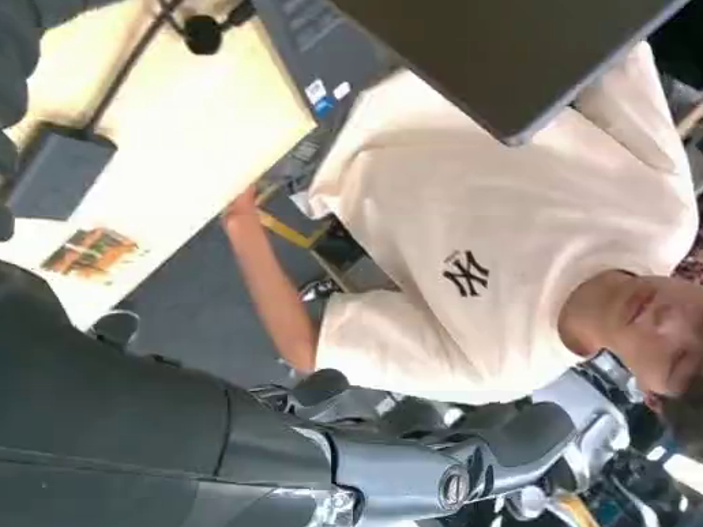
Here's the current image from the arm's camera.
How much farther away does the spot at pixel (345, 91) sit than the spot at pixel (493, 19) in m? About 0.314 metres.
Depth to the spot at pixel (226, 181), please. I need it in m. About 0.559 metres.
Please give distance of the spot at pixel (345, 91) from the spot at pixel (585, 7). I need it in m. About 0.345 metres.
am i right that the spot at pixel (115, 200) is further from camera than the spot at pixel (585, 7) Yes.
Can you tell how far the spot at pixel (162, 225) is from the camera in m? About 0.548 metres.
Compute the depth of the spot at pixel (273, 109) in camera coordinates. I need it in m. About 0.521 metres.
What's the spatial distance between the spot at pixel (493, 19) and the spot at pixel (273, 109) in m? About 0.316 metres.
